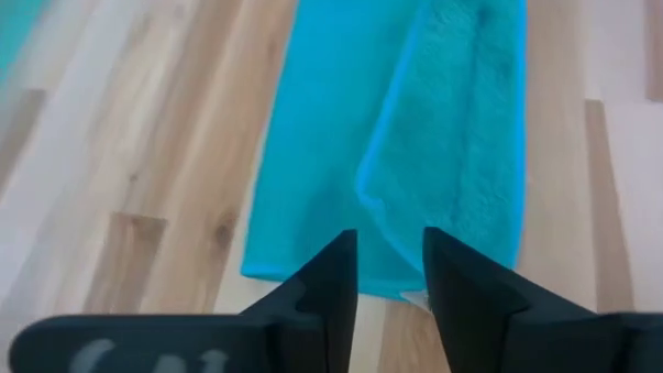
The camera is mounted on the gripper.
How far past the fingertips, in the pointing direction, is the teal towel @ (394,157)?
8.7 centimeters.
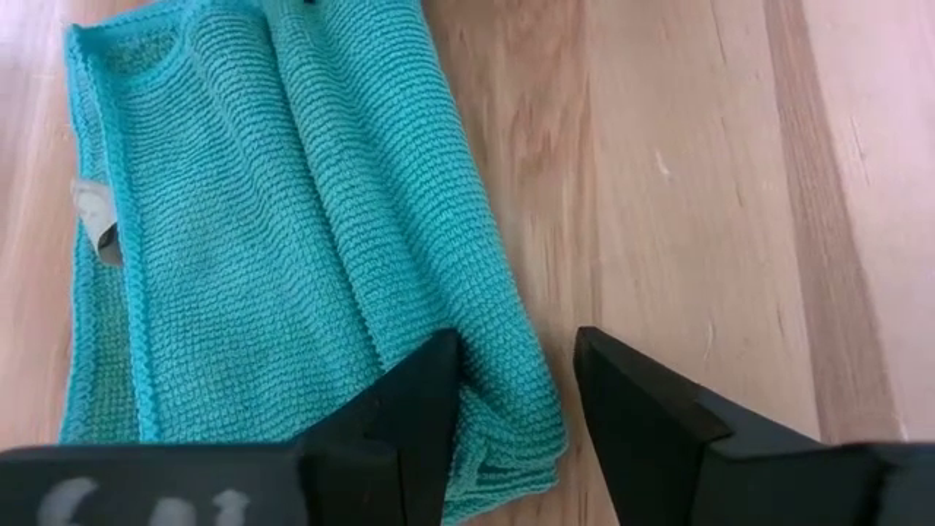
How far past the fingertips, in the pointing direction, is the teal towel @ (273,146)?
3.1 centimeters.
